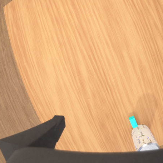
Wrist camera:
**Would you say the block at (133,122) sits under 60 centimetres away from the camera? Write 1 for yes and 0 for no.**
1

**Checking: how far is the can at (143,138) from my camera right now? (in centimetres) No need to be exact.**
approx. 33 centimetres

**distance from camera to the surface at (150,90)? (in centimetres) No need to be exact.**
approx. 40 centimetres

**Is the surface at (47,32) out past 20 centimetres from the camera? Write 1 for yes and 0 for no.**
1

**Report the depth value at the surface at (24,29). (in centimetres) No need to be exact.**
approx. 45 centimetres

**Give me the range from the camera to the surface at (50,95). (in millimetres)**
approx. 464 millimetres

